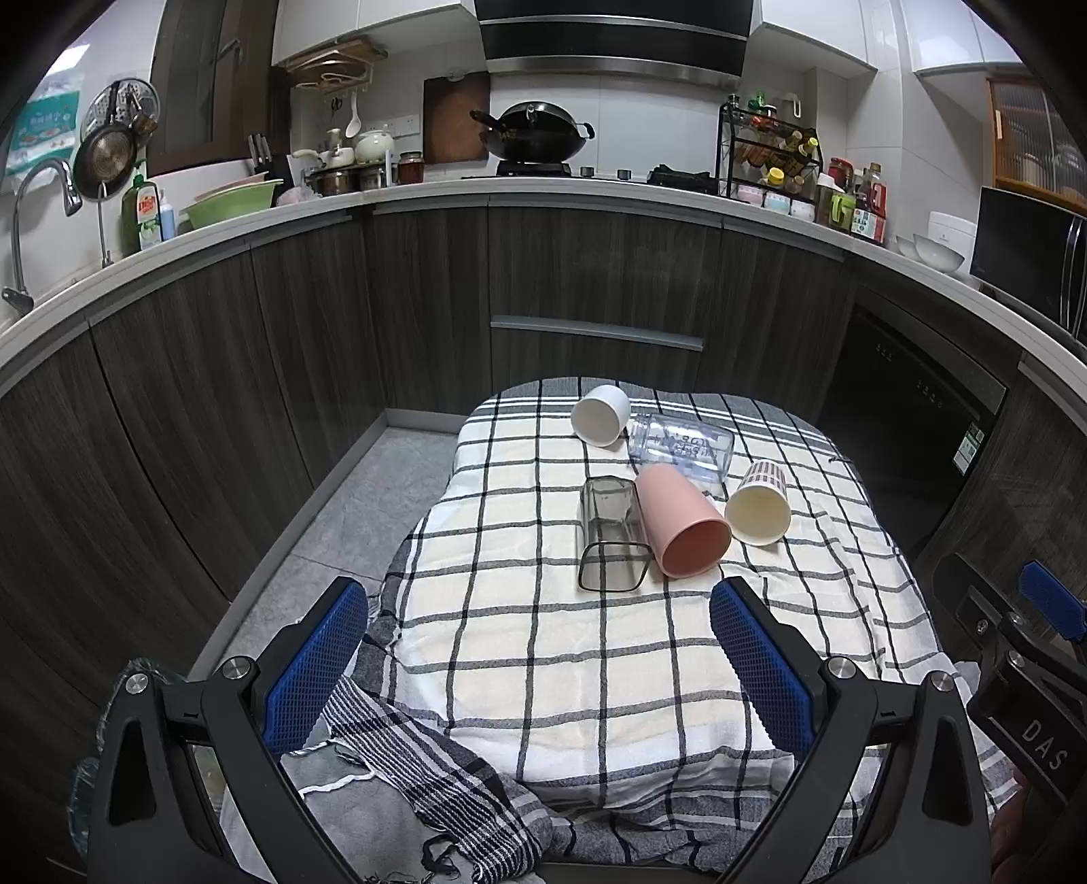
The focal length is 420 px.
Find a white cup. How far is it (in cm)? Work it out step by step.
Position in the image: (602, 415)
Endpoints: (580, 438), (624, 394)
Size in pixels = √((624 - 580)² + (438 - 394)²) = 62 px
True size ≈ 8.3 cm
Depth = focal length · true size / size in pixels = 420 · 8.3 / 62 = 56.2 cm
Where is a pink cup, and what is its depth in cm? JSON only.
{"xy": [688, 523], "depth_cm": 34.5}
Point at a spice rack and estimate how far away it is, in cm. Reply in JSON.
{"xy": [760, 151], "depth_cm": 97.7}
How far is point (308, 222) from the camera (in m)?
0.779
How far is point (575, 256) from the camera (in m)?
0.985
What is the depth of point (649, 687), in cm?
28.7
